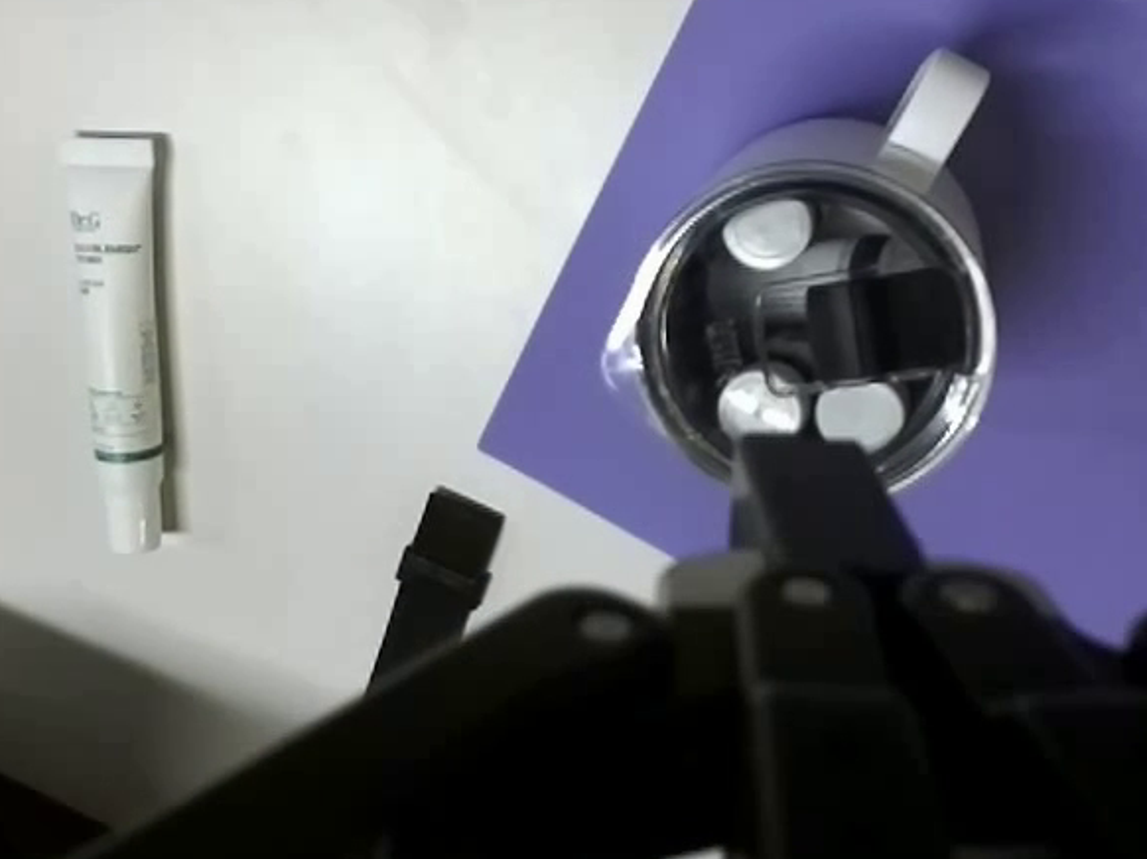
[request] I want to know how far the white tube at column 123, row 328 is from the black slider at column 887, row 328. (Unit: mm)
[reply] 264 millimetres
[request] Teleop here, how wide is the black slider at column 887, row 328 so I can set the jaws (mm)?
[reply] 24 millimetres
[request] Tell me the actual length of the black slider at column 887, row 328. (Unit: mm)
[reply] 38 millimetres
